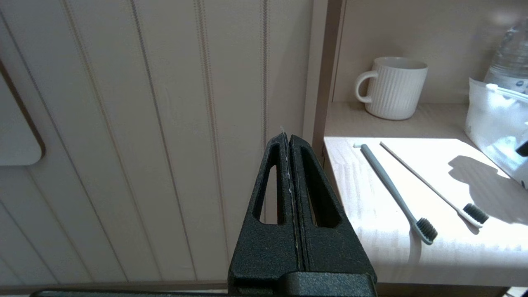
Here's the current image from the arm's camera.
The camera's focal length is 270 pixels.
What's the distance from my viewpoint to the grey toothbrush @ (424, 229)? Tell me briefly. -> The depth is 30.6 cm.
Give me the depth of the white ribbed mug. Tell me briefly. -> The white ribbed mug sits about 47.7 cm away.
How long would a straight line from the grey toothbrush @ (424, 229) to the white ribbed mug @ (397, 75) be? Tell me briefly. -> The distance is about 28.6 cm.
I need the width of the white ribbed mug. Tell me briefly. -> It's about 11.8 cm across.
